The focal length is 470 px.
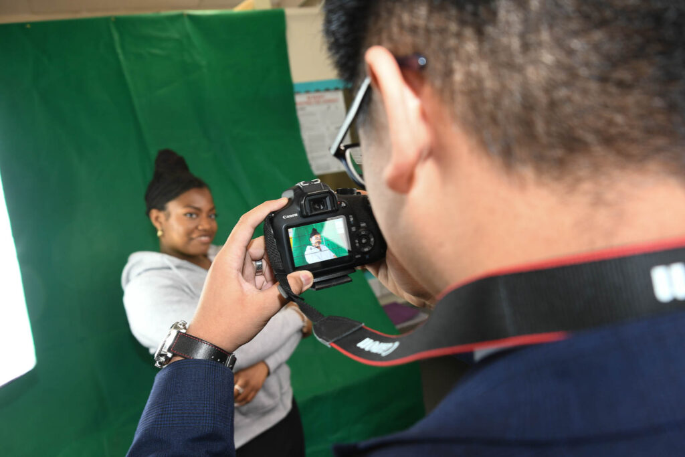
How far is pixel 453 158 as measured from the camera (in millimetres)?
337

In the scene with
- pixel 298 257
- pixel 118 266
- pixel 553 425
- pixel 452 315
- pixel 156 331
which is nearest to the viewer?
pixel 553 425

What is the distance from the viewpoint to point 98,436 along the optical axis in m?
1.30

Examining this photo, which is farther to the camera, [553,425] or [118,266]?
[118,266]

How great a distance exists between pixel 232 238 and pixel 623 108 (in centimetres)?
50

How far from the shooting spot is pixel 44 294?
134cm

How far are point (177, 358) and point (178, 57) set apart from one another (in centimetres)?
133

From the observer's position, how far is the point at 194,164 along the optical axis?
1.64 metres

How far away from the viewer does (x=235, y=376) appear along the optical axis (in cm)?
113

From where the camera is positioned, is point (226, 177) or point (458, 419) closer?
point (458, 419)

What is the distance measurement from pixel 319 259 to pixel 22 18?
1.59 metres

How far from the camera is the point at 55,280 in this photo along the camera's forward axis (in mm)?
1358

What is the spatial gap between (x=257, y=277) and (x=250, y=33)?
53.0 inches

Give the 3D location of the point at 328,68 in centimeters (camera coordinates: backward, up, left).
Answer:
(-204, 70, 6)

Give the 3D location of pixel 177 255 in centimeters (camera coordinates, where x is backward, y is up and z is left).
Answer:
(-137, -8, 48)

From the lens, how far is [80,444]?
4.14 feet

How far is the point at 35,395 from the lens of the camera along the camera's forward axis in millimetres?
1236

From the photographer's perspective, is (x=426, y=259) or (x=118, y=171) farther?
(x=118, y=171)

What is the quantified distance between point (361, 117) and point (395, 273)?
0.39 metres

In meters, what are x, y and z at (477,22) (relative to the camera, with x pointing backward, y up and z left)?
(-0.32, 0.14, -0.09)

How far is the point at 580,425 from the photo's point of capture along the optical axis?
0.88 feet

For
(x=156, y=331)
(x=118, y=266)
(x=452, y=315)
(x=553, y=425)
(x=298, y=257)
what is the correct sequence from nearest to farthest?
(x=553, y=425)
(x=452, y=315)
(x=298, y=257)
(x=156, y=331)
(x=118, y=266)

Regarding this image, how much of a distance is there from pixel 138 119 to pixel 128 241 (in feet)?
1.35
